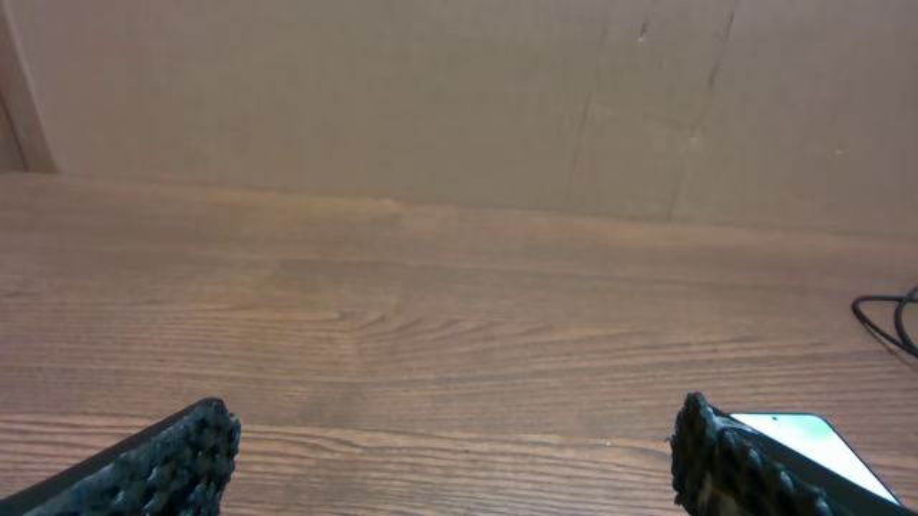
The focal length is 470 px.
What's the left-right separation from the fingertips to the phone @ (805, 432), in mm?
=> My estimate is 235 millimetres right.
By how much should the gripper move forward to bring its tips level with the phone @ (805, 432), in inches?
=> Roughly 6 inches ahead of the tips.
